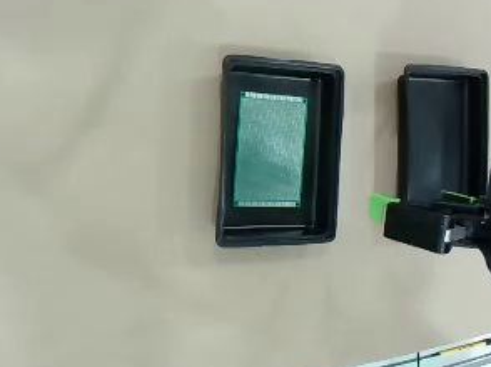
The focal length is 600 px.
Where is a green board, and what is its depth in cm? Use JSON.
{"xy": [271, 130], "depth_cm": 62.6}
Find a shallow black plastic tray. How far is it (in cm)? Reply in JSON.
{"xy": [441, 100], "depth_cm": 70.2}
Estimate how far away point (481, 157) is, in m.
0.709
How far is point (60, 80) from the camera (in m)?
0.541
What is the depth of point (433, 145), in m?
0.708
